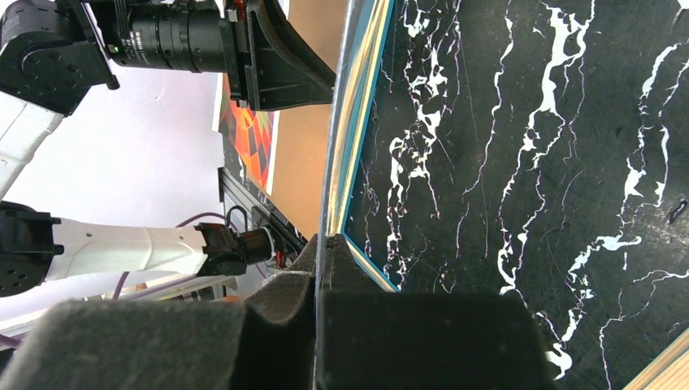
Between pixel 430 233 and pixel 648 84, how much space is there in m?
0.196

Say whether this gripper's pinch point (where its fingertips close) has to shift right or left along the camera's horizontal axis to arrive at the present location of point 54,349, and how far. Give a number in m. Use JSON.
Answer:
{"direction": "left", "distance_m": 0.017}

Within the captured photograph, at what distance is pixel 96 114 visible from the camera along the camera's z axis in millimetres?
677

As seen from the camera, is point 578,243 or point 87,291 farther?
point 87,291

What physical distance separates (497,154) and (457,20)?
0.110 metres

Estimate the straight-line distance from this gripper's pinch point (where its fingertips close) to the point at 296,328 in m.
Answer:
0.100

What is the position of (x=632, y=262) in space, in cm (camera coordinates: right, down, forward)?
(17.2, 3.8, 20.8)

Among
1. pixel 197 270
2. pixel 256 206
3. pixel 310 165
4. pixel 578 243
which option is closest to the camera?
pixel 578 243

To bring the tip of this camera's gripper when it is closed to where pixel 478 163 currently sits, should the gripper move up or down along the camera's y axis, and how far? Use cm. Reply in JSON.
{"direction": "up", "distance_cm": 4.6}

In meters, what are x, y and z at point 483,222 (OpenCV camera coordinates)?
(0.113, 0.019, 0.288)

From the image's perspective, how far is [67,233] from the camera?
42.5 cm

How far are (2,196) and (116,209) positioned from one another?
46.7 centimetres

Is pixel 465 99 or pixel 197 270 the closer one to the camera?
pixel 465 99

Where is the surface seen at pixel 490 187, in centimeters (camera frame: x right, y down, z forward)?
(11.4, -0.9, 27.7)

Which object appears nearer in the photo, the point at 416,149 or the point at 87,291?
the point at 416,149

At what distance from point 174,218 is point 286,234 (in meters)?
0.385

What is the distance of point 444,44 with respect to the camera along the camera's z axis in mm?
288

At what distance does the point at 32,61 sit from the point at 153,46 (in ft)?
0.282

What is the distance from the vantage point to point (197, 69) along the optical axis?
0.328 meters

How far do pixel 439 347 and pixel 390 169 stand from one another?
34.3 cm

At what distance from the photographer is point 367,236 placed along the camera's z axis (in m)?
0.420

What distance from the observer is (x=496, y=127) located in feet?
0.865

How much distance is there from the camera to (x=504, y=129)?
0.848 feet

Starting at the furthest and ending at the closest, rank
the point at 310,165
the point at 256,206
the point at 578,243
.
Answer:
the point at 256,206 → the point at 310,165 → the point at 578,243

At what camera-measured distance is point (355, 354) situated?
0.099ft

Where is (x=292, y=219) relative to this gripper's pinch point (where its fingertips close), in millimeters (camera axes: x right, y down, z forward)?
(-78, 17, 426)

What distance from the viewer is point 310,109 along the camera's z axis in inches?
18.53
